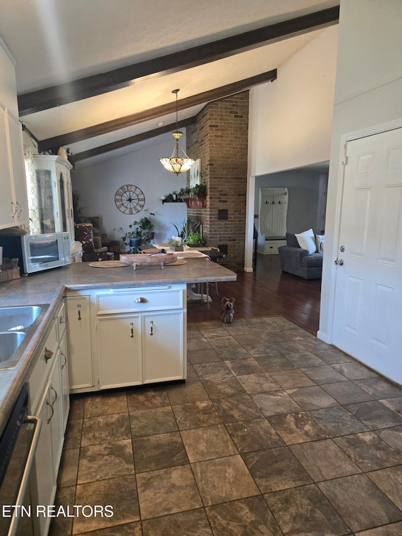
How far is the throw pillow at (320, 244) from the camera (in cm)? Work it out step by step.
Endpoints: (319, 234), (321, 252)
Real size: about 38.0 cm
Size in the image = sqrt((321 - 319)^2 + (252 - 234)^2) = 18 px
Focal length: about 340 px
Depth = focal length * real size / size in the image = 340 * 38.0 / 18 = 717.8 cm
